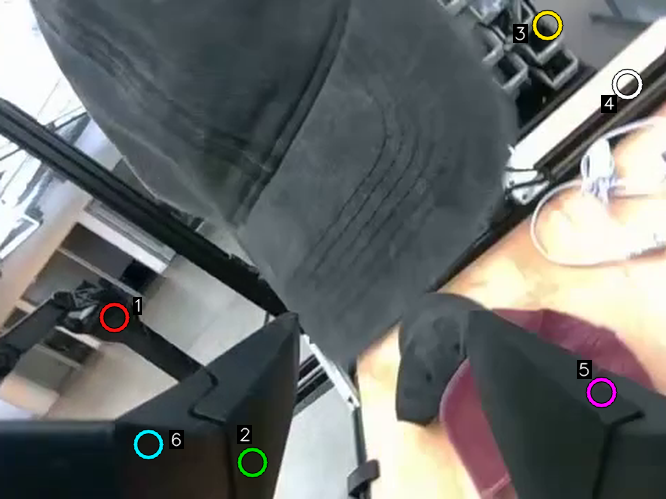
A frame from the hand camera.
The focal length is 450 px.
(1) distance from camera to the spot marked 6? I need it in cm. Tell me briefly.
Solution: Around 3.9cm.
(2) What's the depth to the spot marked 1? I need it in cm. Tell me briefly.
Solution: About 79.5cm.
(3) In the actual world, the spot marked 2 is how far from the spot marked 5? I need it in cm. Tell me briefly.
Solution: About 5.3cm, straight-line.
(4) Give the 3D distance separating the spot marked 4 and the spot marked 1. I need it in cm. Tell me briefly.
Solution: About 92.2cm, straight-line.
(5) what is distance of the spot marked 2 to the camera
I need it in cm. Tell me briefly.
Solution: Depth: 6.8cm.
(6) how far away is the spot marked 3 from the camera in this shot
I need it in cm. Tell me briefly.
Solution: 205.4cm from the camera.
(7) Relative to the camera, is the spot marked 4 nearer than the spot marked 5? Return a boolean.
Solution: false
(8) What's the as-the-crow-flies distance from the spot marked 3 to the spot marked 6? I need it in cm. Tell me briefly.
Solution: ~249.4cm
